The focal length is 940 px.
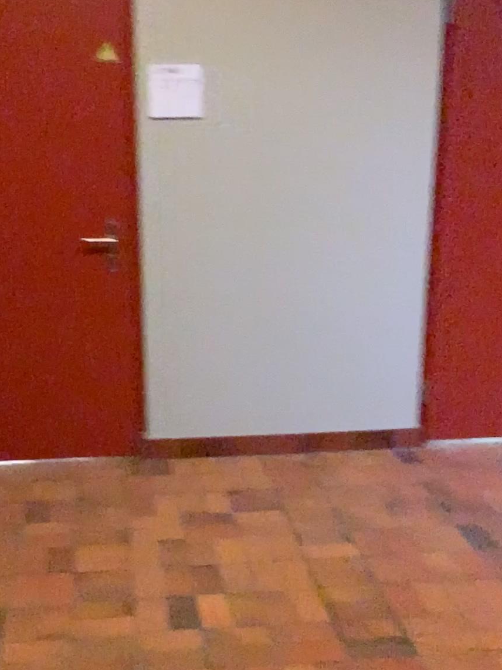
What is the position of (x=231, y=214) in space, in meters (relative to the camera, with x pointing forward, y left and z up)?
(4.02, 0.08, 0.52)

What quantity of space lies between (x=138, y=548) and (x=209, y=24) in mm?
2084

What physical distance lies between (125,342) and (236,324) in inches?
19.4

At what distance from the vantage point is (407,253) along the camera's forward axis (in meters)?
4.18

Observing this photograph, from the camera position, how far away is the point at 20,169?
3856mm

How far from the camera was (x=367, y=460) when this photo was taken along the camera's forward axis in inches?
165

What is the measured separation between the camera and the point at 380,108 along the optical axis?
401 cm

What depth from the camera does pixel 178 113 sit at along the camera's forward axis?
3869mm

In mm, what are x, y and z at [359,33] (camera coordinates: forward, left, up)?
(3906, -440, 1232)

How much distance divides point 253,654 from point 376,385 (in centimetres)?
183

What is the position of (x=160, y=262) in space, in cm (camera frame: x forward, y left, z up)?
(402, 39, 31)

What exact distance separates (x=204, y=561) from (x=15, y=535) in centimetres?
74

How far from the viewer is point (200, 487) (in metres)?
3.91

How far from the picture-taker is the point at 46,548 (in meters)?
3.35

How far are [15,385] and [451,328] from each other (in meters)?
1.98

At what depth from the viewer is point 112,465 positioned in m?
4.13

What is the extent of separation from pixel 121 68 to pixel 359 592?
88.3 inches

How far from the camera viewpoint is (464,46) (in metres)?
4.01
